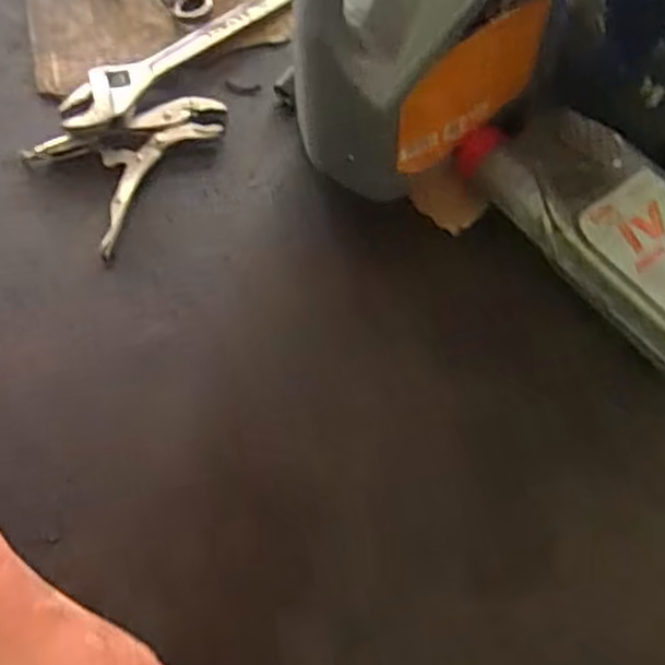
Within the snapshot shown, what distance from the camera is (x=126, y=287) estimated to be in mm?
649

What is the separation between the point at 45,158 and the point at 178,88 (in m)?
0.133

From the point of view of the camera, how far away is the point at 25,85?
0.746m

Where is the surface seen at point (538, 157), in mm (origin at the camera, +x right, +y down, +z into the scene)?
(157, -134, 621)

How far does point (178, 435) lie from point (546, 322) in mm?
282

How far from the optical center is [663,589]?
56.3 cm

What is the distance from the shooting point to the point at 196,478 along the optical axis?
572mm

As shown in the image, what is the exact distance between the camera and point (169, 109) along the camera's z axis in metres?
0.699

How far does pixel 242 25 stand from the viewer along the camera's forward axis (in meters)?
0.739

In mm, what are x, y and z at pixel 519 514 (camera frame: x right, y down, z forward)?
(128, 125, 581)

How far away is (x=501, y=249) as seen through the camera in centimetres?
64.2

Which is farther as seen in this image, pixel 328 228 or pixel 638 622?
pixel 328 228

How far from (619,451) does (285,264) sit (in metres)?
0.282

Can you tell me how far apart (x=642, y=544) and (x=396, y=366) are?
7.97 inches

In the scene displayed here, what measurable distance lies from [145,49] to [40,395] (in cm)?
34.0

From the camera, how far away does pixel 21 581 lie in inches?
13.04

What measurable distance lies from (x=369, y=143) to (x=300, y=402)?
196 mm

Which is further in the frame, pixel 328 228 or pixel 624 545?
pixel 328 228

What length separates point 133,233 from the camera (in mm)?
664

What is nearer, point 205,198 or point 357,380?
point 357,380

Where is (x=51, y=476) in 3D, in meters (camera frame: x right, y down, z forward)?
(-0.193, 0.098, 0.564)
